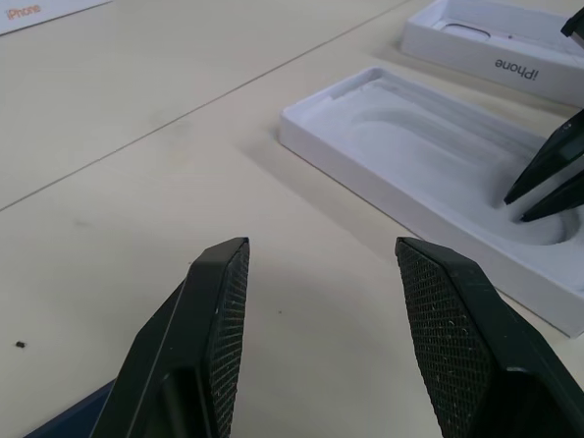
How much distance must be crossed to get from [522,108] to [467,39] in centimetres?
6.8

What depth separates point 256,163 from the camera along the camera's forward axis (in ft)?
0.72

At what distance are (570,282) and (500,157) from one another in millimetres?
83

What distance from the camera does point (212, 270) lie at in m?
0.07

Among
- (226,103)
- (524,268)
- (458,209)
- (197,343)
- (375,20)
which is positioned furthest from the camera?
(375,20)

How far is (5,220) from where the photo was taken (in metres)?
0.19

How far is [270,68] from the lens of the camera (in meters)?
0.29

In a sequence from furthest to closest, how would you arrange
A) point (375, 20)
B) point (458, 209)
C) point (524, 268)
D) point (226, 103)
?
point (375, 20) > point (226, 103) > point (458, 209) > point (524, 268)

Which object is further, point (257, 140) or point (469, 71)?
point (469, 71)

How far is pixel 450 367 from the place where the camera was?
0.07m

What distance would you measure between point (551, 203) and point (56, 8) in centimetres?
43.5

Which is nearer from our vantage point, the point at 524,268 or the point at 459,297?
the point at 459,297

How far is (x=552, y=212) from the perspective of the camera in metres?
0.18

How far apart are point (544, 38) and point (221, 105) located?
0.28 meters

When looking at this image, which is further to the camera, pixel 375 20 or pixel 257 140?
pixel 375 20

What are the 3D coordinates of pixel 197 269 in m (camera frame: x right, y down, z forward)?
(-0.018, 0.010, 0.076)

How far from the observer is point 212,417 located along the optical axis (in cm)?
6.3

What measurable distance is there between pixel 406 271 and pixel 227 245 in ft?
0.15

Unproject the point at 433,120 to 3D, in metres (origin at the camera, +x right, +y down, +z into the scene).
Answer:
(0.090, -0.063, 0.247)

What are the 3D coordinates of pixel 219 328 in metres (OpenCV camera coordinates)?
(-0.012, 0.019, 0.066)

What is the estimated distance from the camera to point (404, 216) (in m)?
0.19

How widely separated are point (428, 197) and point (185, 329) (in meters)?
0.16

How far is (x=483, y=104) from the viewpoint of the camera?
263 millimetres
